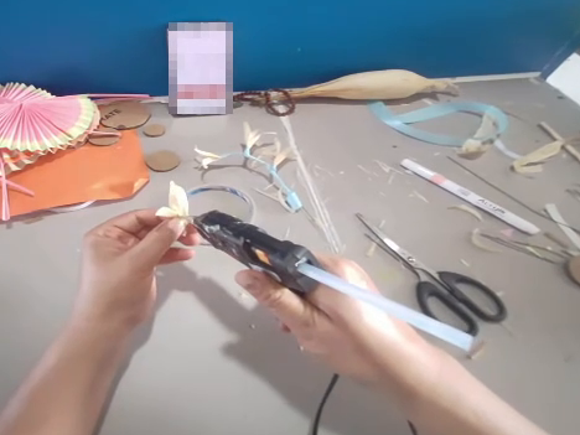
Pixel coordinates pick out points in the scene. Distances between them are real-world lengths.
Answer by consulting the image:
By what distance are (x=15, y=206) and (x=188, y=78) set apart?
0.928ft

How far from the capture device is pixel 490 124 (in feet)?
1.816

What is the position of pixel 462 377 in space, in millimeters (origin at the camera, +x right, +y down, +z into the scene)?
(87, 109, 291)

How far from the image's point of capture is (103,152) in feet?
1.436

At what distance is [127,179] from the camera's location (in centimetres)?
41.9

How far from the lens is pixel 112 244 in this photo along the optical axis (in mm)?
292

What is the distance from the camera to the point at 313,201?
45.1 centimetres

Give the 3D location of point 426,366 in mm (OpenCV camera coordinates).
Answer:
(67, 99, 276)

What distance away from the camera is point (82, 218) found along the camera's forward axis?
39.3 cm

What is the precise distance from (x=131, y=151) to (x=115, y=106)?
0.354ft

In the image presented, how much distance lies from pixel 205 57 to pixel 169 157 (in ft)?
0.572

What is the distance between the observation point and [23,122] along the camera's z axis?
0.379 meters

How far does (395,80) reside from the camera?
52.5 cm

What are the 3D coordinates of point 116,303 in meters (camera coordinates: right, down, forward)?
(-0.113, 0.075, 0.274)

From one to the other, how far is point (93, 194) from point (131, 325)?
189 mm

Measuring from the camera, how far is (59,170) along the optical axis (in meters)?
0.411

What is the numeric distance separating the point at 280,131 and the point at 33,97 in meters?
0.317
